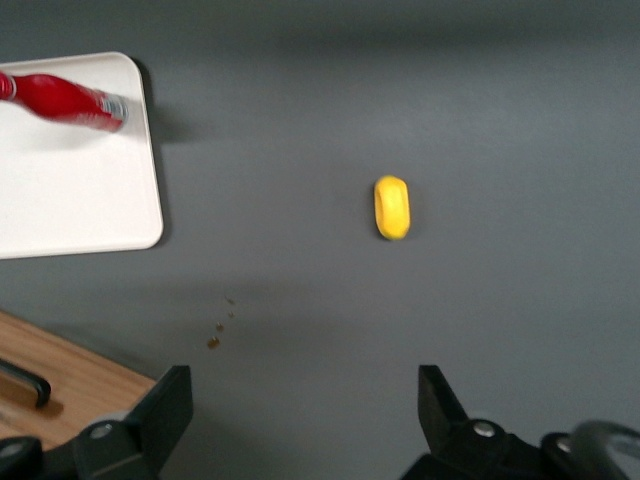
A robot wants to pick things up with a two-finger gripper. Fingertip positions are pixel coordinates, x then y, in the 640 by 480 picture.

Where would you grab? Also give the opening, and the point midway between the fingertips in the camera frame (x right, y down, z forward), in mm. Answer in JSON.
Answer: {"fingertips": [[367, 209], [413, 204]], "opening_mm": 62, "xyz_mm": [88, -45, 515]}

